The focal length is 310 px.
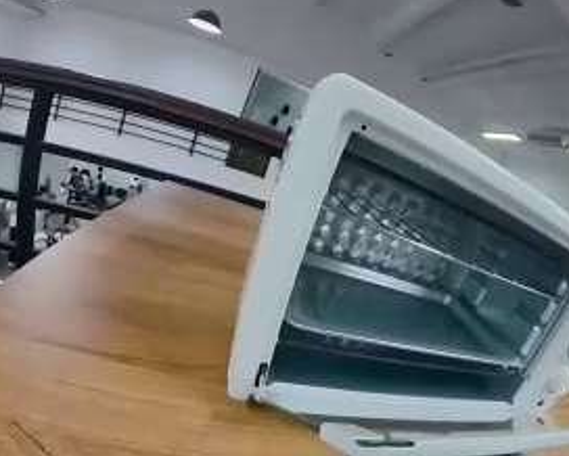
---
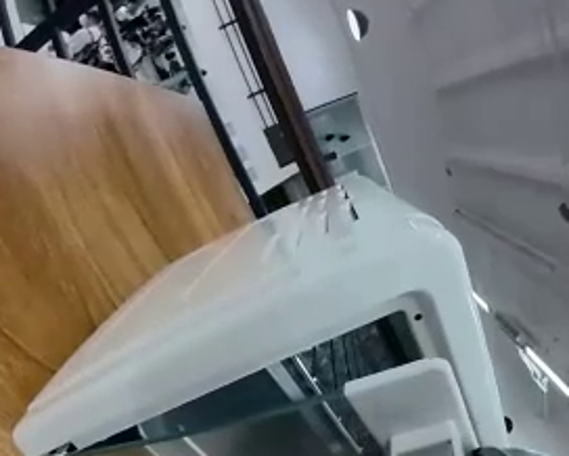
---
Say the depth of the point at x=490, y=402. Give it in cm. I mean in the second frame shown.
11.1 cm
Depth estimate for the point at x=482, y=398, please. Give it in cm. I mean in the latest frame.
11.3 cm
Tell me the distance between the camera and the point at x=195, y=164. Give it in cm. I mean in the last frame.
74.2 cm
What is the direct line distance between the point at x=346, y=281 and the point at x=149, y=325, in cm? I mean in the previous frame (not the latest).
25.1 cm
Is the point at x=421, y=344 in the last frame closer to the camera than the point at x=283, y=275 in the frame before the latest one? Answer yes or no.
yes
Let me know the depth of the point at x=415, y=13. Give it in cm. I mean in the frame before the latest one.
391.9 cm
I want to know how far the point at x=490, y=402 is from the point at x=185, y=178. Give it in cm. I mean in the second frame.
63.4 cm
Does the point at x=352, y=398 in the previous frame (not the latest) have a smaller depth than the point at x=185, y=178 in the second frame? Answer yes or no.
yes
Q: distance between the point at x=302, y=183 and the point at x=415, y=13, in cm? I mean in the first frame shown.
502.5 cm
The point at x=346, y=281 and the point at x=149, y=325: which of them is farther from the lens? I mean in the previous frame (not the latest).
the point at x=346, y=281
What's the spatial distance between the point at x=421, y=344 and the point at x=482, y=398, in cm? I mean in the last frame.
4.3 cm
